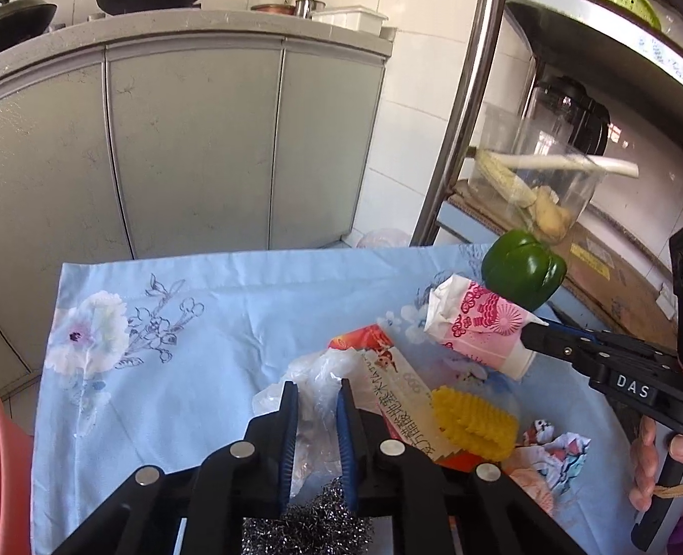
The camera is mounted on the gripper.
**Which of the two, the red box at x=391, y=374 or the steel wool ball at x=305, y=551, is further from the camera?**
red box

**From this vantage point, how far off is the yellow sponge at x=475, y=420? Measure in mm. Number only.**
163

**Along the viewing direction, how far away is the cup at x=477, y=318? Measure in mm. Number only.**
201

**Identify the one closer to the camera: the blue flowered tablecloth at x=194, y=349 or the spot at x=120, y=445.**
spot at x=120, y=445

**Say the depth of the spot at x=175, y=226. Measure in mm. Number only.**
654

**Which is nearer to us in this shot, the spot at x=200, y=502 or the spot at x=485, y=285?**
spot at x=200, y=502

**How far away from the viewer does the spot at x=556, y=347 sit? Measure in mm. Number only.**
165

